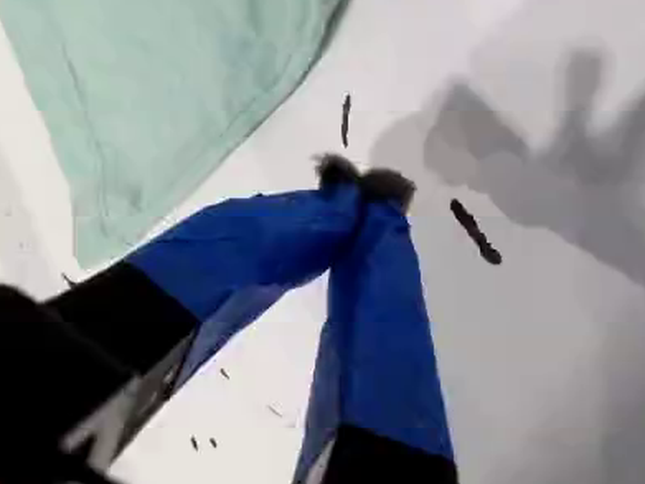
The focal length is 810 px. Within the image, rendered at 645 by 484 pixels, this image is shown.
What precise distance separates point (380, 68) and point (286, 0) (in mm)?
33

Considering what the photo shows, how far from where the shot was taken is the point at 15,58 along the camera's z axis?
0.985 feet

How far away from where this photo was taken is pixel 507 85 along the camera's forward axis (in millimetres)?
175

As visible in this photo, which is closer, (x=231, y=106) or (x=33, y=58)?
(x=231, y=106)

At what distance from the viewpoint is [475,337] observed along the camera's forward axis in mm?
191

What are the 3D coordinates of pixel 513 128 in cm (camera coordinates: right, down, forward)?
(4.1, -2.5, 17.5)

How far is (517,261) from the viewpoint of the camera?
180 mm

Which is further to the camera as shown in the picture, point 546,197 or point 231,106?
point 231,106

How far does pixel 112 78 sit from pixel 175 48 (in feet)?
0.109

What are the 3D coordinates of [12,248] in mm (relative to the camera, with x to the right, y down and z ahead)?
(-124, 3, 328)

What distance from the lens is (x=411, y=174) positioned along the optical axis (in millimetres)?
195

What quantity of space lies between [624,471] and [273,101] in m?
0.127

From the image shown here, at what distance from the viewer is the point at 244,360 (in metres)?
0.246

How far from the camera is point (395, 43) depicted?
0.192m

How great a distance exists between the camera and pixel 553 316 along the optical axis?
177mm

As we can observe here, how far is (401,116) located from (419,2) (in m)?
0.026

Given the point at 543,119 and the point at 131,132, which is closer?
the point at 543,119

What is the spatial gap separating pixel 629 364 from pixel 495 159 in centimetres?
5.2

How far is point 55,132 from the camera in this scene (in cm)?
29.1

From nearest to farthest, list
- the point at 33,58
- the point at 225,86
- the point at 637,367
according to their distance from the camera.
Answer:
the point at 637,367
the point at 225,86
the point at 33,58

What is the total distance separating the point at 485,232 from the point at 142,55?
12.6cm

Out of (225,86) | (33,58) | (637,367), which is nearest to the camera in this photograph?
(637,367)

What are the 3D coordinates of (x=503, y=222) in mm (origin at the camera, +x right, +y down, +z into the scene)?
(41, -4, 181)
